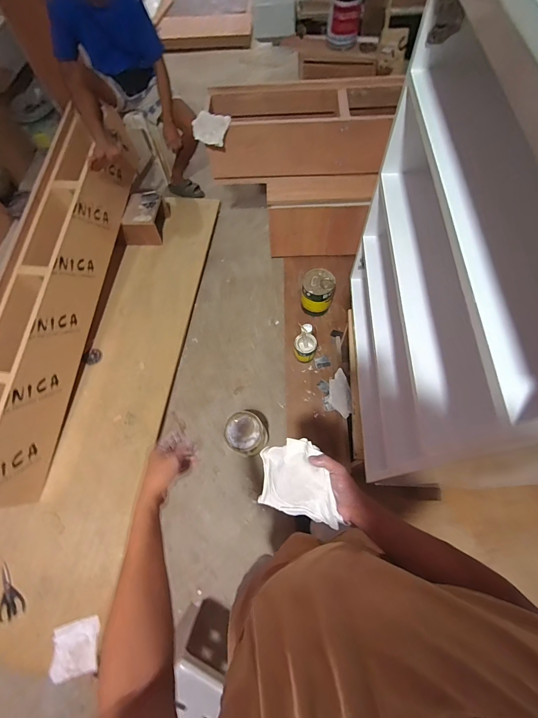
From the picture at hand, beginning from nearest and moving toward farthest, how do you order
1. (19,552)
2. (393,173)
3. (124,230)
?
1. (393,173)
2. (19,552)
3. (124,230)

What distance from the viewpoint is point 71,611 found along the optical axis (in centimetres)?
121.9

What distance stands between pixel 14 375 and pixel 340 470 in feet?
4.187

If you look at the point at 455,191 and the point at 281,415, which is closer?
the point at 455,191

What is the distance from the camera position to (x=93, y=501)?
1.373m

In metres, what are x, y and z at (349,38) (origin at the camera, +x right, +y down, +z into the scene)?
(0.429, -1.708, 1.680)

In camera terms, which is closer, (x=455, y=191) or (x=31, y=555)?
(x=455, y=191)

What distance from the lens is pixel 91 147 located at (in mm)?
1469

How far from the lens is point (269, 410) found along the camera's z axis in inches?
60.96

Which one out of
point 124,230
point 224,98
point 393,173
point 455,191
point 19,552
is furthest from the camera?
point 124,230

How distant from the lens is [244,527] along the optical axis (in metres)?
1.352

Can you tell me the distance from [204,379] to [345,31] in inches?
78.27

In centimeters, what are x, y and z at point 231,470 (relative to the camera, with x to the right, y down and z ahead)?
(-17.3, 51.8, 145.2)

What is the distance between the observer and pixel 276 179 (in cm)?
158.2

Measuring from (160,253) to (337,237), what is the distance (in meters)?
1.054

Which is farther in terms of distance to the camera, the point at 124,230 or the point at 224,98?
the point at 124,230

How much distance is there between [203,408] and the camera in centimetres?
155.2

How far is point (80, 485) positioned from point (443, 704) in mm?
1572

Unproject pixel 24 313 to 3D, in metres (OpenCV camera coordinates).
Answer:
(-0.998, -0.186, 1.279)

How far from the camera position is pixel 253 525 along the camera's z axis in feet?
4.447

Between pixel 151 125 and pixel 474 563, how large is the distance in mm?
2525

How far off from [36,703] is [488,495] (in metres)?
1.837

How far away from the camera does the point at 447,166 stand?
0.460 meters
